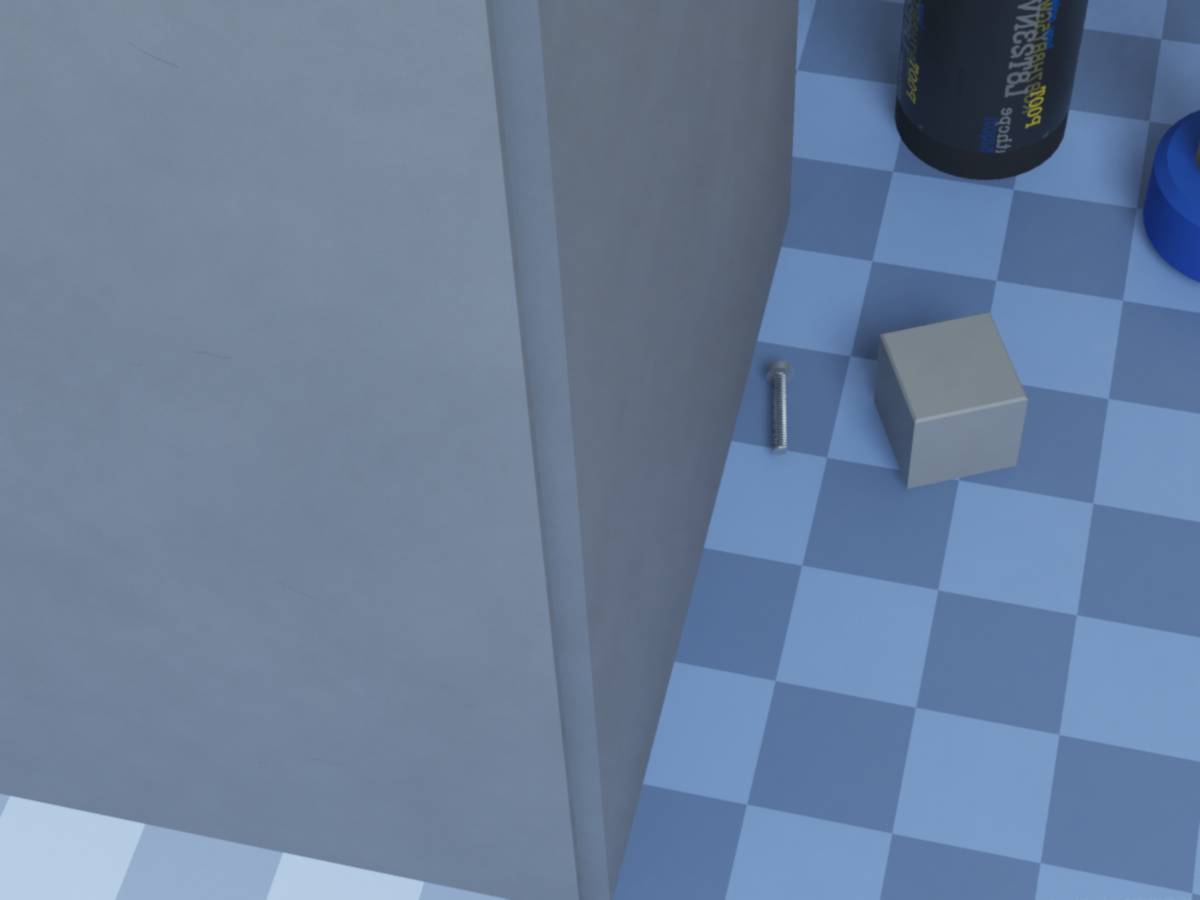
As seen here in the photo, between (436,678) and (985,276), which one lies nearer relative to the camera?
(436,678)

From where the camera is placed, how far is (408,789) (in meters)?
0.673

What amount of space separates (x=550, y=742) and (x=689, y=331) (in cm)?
12.6

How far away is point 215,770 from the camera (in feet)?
2.275

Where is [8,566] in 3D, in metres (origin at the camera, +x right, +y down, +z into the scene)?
(-0.158, 0.031, 0.622)

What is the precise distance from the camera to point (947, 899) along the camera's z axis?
2.336ft

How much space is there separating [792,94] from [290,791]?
1.003 feet

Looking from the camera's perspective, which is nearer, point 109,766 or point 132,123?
point 132,123

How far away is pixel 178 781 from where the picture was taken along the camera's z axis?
27.79 inches

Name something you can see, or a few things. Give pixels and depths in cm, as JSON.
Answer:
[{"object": "bolt", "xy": [779, 381], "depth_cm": 82.3}]

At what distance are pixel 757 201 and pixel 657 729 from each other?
0.582ft

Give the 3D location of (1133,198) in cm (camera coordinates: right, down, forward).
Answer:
(20.1, -9.5, 87.7)

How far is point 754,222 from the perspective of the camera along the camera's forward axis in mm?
777

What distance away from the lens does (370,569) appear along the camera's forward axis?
57.8 cm

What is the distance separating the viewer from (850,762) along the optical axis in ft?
2.431

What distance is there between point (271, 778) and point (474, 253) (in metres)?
0.268

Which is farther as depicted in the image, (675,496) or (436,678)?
(675,496)

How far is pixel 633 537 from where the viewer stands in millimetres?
632
